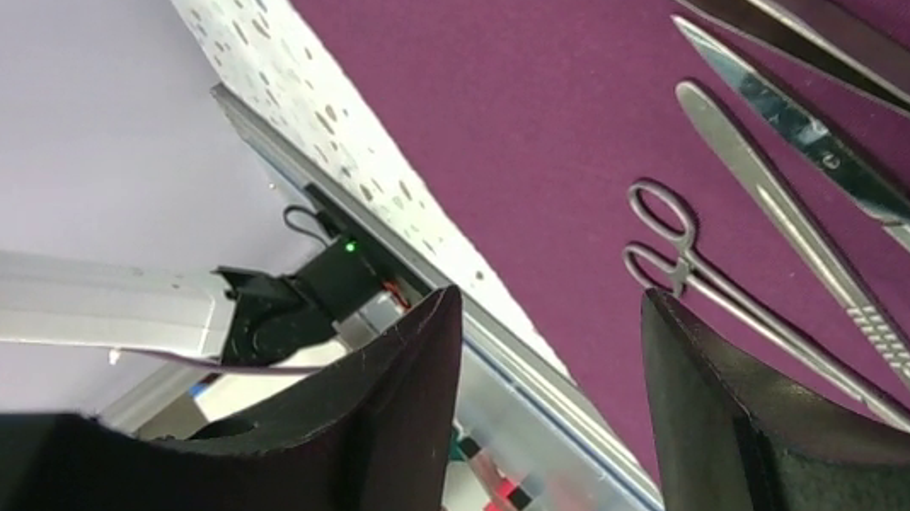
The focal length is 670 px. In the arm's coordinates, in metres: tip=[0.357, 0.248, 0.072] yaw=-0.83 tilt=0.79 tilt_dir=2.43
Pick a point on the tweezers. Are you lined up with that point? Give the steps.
Tweezers: pixel (757, 0)
Spot straight below the gripper: (713, 156)
Offset right in the picture ≈ 0.004 m
Offset up in the picture ≈ 0.055 m
Picture right, in the arm's axes = (cos(yaw), sin(yaw)) = (cos(-0.83), sin(-0.83)) = (0.675, -0.738)
Picture up, in the arm's axes = (-sin(yaw), cos(yaw)) = (0.738, 0.675)
Move = offset right · picture right + offset up · picture up = 0.004 · (0.675, -0.738) + 0.055 · (0.738, 0.675) = (0.043, 0.034) m
Goal = tip + move = (0.357, 0.248) + (0.043, 0.034) = (0.400, 0.282) m
Length of the move = √(0.043² + 0.034²) = 0.055 m
Lined up (within 0.02 m)? 0.055 ≥ 0.02, so no
